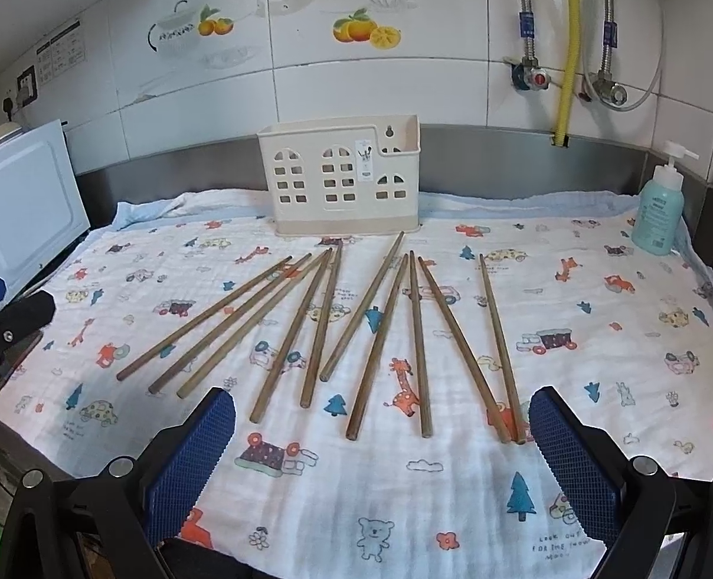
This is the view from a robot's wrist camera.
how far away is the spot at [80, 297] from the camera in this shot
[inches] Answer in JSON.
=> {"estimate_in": 15.7}
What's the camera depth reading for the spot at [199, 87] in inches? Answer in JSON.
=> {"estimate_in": 19.9}
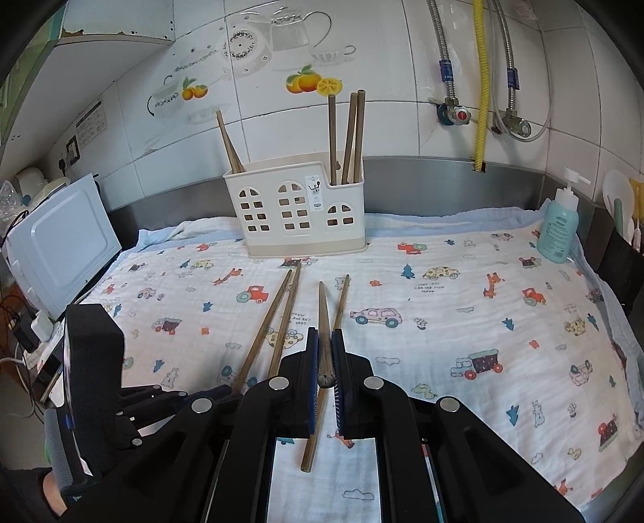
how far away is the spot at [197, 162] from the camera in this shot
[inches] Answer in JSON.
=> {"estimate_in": 17.9}
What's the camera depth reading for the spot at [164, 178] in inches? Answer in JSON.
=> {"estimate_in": 18.9}
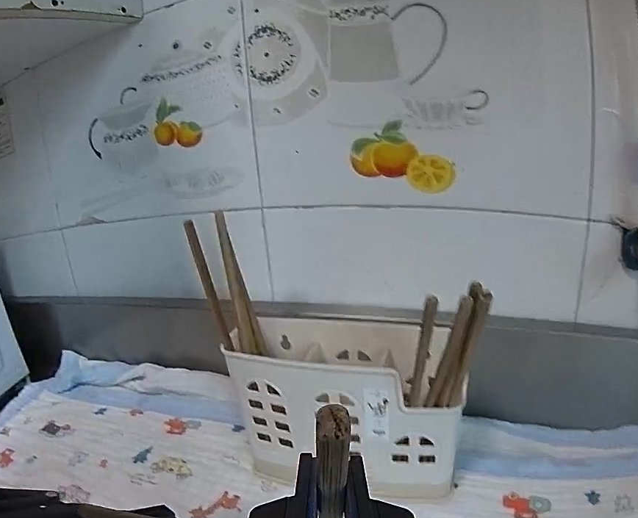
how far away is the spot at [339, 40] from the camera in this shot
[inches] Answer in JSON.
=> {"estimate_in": 15.8}
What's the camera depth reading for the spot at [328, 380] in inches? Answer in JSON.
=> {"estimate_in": 12.8}
